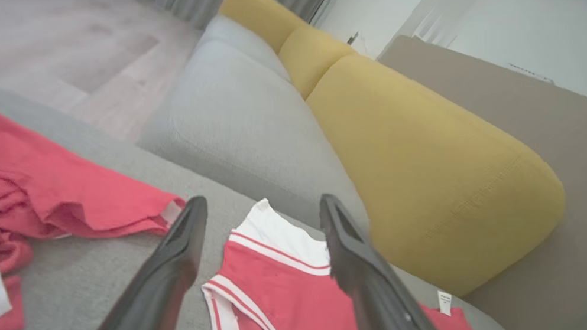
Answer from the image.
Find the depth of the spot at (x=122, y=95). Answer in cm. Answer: 113.3 centimetres
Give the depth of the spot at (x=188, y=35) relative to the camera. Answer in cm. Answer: 269.9 centimetres
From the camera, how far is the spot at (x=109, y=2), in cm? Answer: 203.1 centimetres
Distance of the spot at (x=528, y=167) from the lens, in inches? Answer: 25.0 inches
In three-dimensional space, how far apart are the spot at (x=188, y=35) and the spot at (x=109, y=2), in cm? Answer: 76.7 centimetres
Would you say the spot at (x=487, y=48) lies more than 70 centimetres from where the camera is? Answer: Yes
